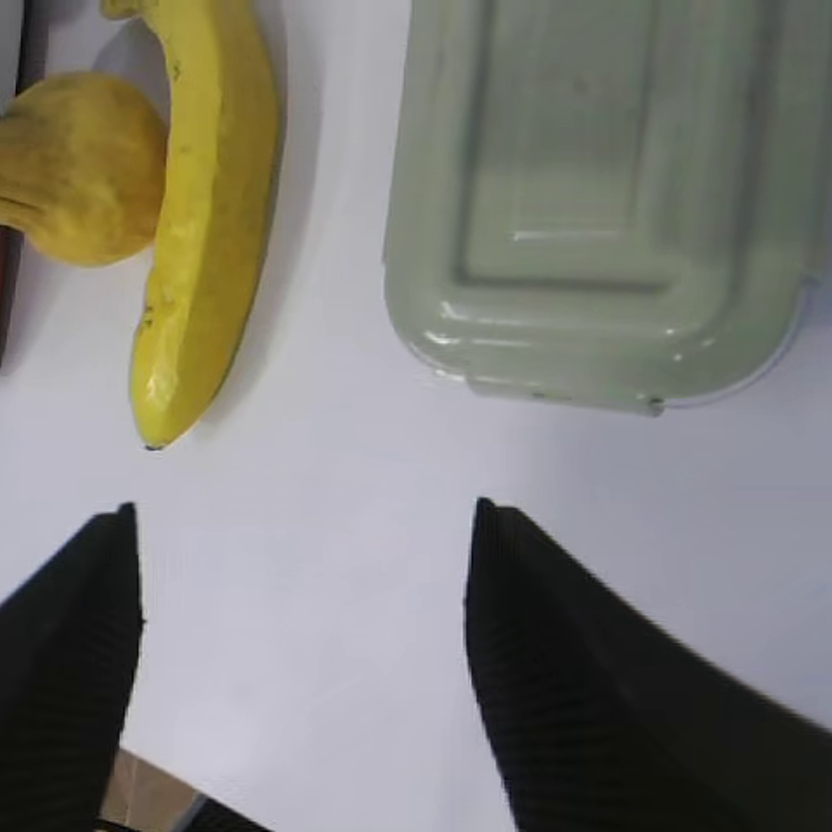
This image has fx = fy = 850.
Robot, how far forward along the gripper's pointing direction is the banana at (212, 233) from your fingertips? Answer in a sentence.
The axial distance from the jaws to the banana at (212, 233) is 19.7 centimetres.

Can you see if the banana at (212, 233) is left of the fingertips? Return a boolean.
True

